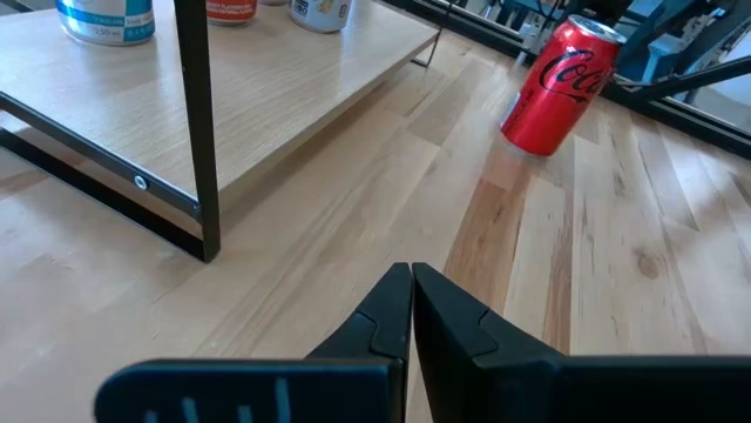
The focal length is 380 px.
Operator: Give your best guess for how wide the red cola can located at (572, 69) is. In mm, please.
Robot: 62
Operator: Which is nearer to the camera, would you say: the shelf plank located at (293, 74) or the red cola can located at (572, 69)?
Robot: shelf plank
